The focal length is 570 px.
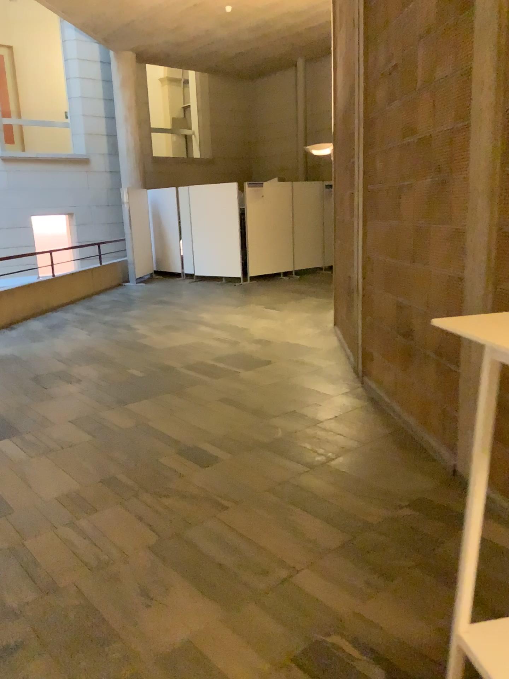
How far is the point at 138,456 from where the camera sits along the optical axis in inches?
136

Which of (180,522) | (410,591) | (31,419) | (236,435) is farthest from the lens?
(31,419)

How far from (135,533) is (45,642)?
2.26ft

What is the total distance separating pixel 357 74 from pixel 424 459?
3.05m

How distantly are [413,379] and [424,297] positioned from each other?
1.82 ft

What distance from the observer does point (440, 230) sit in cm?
313

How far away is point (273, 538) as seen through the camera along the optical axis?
8.38ft

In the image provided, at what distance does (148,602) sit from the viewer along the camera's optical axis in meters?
2.18

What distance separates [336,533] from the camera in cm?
257

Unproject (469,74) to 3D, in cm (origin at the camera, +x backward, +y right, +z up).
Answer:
(-262, 100, 120)

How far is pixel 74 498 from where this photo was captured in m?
2.98

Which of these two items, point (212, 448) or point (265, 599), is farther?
point (212, 448)

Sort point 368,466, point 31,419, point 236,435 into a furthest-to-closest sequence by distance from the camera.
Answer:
point 31,419 > point 236,435 > point 368,466

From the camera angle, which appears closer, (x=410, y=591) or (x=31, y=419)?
(x=410, y=591)

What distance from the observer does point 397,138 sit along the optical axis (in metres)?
3.64

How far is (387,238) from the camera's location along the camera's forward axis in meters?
4.02

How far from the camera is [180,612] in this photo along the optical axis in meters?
2.12

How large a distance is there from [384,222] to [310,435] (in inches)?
63.3

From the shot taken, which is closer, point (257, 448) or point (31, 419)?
point (257, 448)

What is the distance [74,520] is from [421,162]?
2721 mm

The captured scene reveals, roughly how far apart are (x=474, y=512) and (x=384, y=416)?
2.48m

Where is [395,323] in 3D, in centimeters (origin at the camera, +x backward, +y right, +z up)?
(-395, 99, 6)

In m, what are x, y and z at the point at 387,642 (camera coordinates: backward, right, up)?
(-1.93, 0.46, -1.06)
